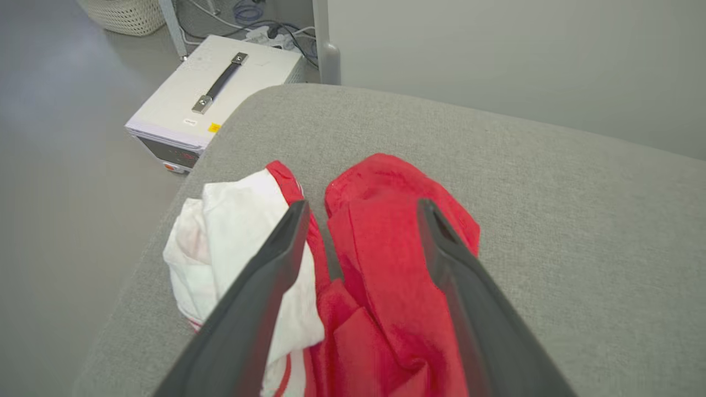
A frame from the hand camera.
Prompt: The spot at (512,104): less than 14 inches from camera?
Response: No.

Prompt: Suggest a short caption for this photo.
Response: Gripper above red and white cloth

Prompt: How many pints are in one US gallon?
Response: Eight pints

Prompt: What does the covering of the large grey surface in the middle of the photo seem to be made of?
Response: Woven fabric

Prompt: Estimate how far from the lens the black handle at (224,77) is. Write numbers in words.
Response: Twenty-three inches.

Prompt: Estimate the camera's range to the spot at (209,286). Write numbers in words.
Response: Six inches.

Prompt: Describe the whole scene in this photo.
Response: Two dark gripper fingers reach over crumpled red and white cloth lying on a grey padded surface. Behind it, a pale box with a carrying handle sits on a smooth grey floor near some cables. Part of a woven white basket shows in the top left corner.

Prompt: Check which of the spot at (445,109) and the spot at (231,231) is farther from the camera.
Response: The spot at (445,109).

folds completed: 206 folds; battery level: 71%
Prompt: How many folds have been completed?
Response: 206 folds have been completed.

